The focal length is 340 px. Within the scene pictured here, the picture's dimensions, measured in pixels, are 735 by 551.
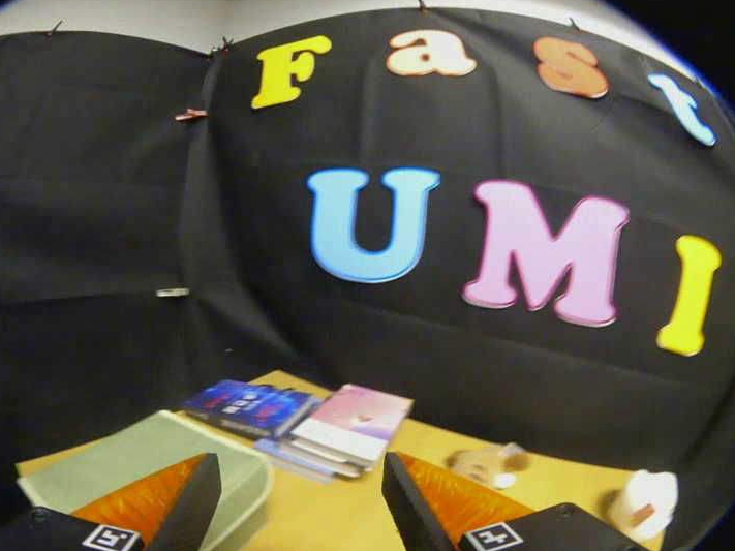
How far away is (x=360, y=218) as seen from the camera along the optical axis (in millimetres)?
863

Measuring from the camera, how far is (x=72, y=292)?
0.73 meters

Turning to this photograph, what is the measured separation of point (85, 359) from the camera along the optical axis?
2.435 feet

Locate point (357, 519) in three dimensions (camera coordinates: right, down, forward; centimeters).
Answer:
(0.3, 43.7, 40.5)

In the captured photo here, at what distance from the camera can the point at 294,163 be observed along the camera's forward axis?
940mm

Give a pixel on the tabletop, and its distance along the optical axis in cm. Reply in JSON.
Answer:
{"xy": [320, 534], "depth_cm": 36.0}

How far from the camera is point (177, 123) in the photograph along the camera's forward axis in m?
1.03

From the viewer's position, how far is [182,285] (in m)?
1.10

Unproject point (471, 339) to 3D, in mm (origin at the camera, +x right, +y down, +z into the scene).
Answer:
(249, 163, 759)

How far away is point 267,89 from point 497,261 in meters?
0.95

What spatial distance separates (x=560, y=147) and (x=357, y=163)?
0.52m

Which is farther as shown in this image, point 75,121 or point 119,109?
point 119,109

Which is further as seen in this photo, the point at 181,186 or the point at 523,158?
the point at 181,186

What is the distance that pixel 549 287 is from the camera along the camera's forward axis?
2.211 feet

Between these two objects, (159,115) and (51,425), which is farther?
(159,115)

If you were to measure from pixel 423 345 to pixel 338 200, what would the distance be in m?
0.48

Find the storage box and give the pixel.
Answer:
(155, 457)

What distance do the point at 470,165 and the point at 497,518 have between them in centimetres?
78.3

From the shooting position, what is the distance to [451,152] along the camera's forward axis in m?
0.75
